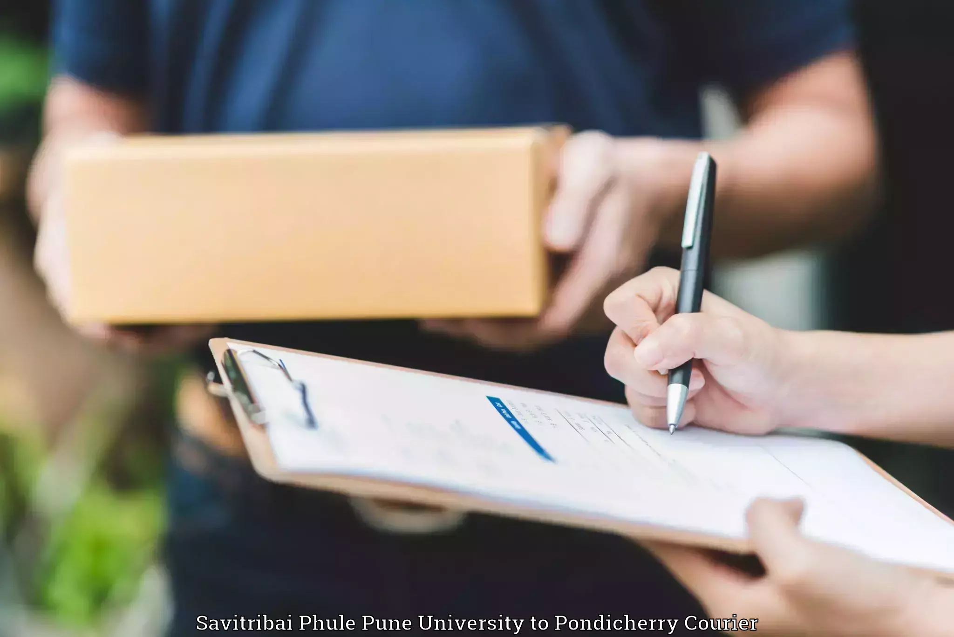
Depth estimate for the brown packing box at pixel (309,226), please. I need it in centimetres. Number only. 53.7
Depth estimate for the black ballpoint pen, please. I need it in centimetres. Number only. 44.6
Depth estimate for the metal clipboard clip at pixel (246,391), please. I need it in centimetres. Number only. 41.1
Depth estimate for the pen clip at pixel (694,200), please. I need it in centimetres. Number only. 46.8
